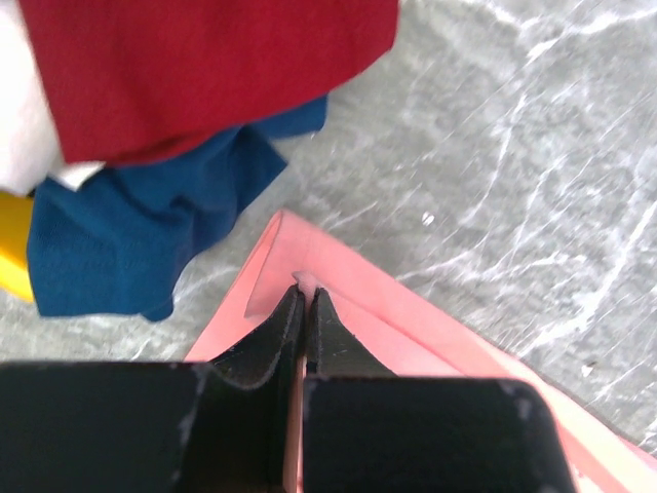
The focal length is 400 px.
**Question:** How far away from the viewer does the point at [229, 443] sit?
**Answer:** 0.047 m

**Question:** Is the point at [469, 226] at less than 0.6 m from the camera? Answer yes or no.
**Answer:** Yes

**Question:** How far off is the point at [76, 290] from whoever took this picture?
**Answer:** 0.137 m

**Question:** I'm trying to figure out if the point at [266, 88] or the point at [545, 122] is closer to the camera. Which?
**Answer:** The point at [266, 88]

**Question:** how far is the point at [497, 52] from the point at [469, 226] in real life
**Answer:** 0.100 m

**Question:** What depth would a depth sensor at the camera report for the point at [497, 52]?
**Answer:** 0.228 m

